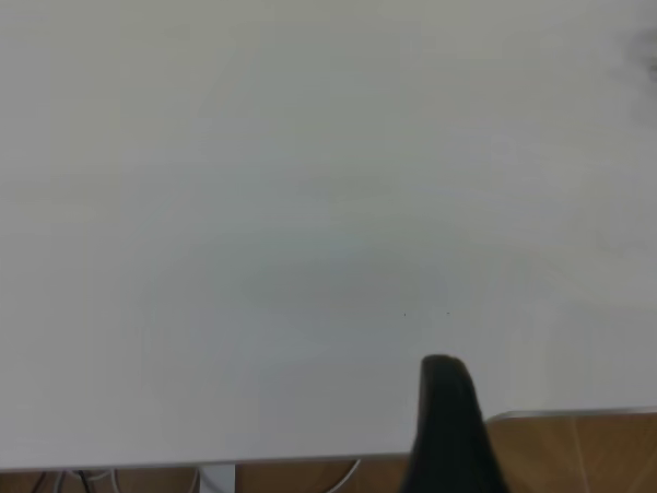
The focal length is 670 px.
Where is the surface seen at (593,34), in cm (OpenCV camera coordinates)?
(23.7, -19.0, 60.3)

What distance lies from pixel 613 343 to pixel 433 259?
0.459ft

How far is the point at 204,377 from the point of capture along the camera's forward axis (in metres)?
0.47

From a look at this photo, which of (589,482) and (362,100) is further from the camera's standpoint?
(589,482)

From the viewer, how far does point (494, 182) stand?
1.764ft

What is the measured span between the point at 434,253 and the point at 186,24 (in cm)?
31.3

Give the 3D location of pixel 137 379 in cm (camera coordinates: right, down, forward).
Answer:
(-13.4, 9.3, 47.2)

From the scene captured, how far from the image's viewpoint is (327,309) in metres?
0.49

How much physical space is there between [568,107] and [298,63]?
0.23m

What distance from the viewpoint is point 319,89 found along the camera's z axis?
582 millimetres

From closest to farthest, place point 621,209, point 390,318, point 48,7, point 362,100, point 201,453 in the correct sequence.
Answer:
point 201,453
point 390,318
point 621,209
point 362,100
point 48,7

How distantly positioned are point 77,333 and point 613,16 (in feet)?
1.75

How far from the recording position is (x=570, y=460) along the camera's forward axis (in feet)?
4.14

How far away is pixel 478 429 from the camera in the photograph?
9.9 centimetres

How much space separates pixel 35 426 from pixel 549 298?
14.61 inches

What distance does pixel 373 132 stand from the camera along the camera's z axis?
0.56 metres

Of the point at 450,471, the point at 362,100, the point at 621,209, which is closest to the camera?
the point at 450,471

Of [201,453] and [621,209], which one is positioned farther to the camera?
[621,209]

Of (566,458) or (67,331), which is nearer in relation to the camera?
(67,331)

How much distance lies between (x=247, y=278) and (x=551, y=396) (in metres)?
0.23

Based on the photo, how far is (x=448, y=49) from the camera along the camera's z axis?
59.8 cm

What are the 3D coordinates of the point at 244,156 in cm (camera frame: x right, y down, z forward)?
(-6.9, -7.4, 55.2)

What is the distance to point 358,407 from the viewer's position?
1.511 ft
